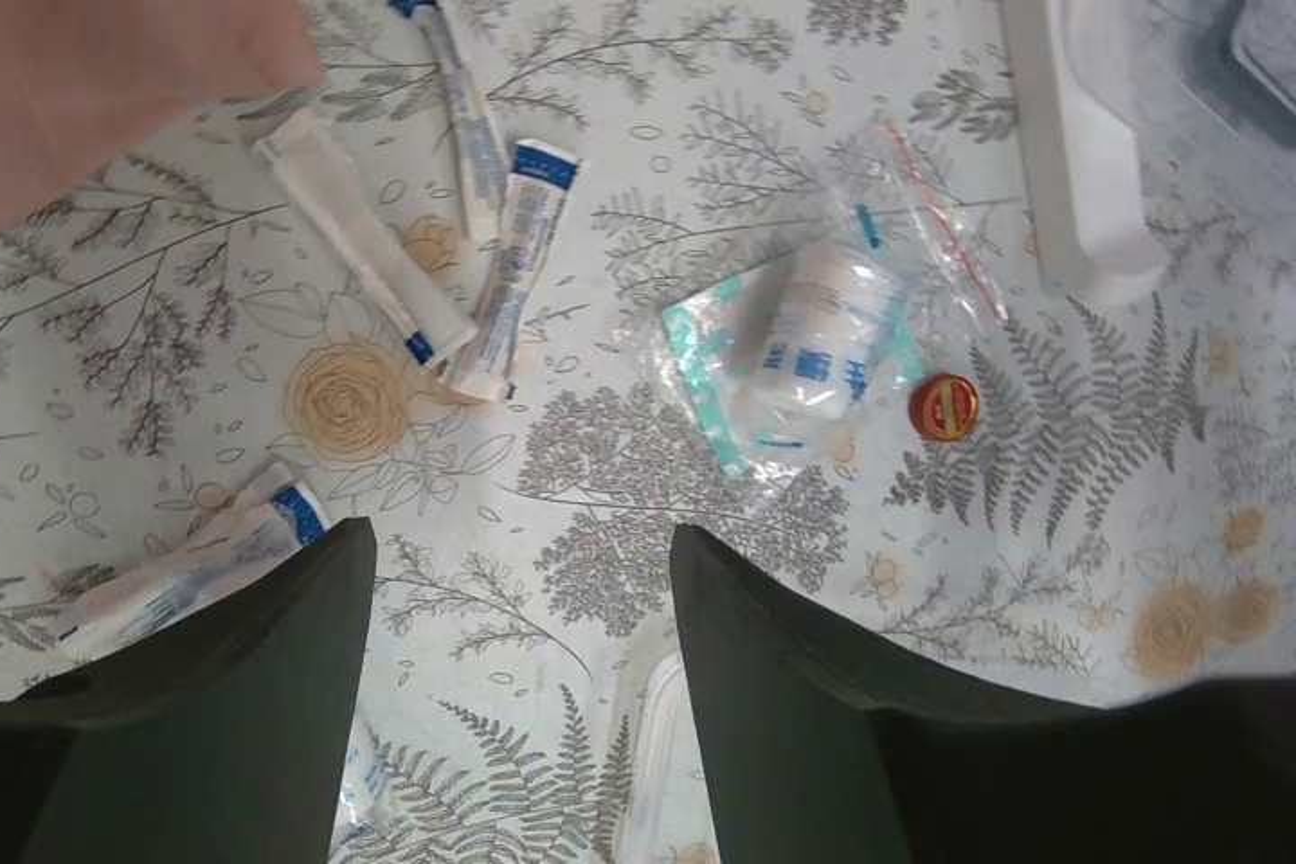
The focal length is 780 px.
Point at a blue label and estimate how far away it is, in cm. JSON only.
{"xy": [535, 162], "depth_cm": 24.1}
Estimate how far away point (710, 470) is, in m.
0.280
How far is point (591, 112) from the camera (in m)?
0.253
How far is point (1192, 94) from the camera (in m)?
0.305
